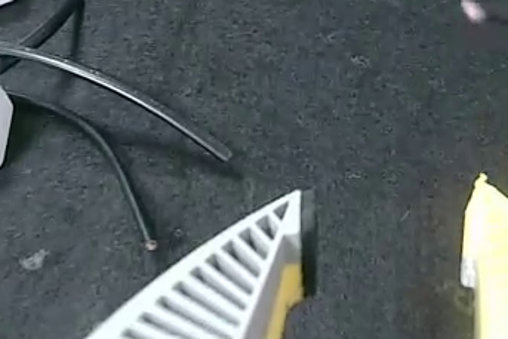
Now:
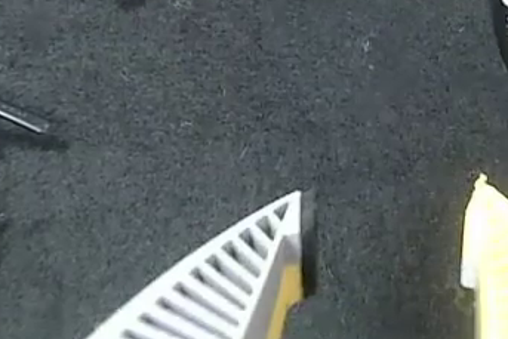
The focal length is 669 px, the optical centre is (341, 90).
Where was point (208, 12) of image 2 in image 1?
[383, 72]
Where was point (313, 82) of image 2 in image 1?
[478, 157]
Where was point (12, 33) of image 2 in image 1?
[204, 62]
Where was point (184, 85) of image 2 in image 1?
[354, 137]
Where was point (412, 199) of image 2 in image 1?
out of view
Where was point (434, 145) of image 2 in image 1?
out of view
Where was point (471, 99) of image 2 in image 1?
out of view
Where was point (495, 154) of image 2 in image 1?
out of view
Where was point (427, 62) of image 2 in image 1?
out of view
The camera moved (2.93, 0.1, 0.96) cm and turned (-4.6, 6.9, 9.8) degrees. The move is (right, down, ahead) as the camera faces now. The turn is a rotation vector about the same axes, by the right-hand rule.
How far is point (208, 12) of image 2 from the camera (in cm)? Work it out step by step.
Same point in image 1: (383, 72)
Lens distortion: small
Corrected for the turn = (383, 72) rotated by (4.6, -6.9, -9.8) degrees = (294, 18)
Parallax in x = 294 - 208 = 86 px
Pixels from centre = 294 - 341 = -47 px
Depth = (focal length * move right - pixels from centre * move ahead) / parallax = (669 * 2.93 - (-47) * 0.96) / 86 = (1960.17 - (-45.12)) / 86 = 2005.29 / 86 = 23.3 cm
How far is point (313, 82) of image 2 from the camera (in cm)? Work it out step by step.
Same point in image 1: (478, 157)
Lens distortion: small
Corrected for the turn = (478, 157) rotated by (4.6, -6.9, -9.8) degrees = (400, 86)
Parallax in x = 400 - 313 = 87 px
Pixels from centre = 400 - 341 = 59 px
Depth = (focal length * move right - pixels from centre * move ahead) / parallax = (669 * 2.93 - 59 * 0.96) / 87 = (1960.17 - 56.64) / 87 = 1903.53 / 87 = 21.9 cm
